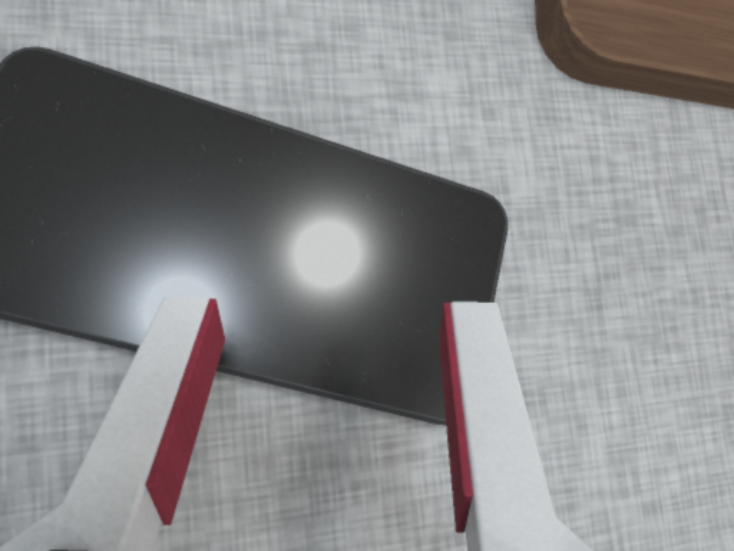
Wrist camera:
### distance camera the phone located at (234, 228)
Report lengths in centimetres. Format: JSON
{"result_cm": 17.4}

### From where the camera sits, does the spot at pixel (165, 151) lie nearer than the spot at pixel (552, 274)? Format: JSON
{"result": true}

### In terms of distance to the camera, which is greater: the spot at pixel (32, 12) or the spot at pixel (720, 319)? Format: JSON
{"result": "spot at pixel (720, 319)"}

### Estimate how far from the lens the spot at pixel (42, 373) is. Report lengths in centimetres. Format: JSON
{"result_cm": 16.3}

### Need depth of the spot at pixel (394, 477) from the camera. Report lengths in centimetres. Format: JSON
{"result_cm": 18.2}

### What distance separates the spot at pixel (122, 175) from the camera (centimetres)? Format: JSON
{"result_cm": 16.8}

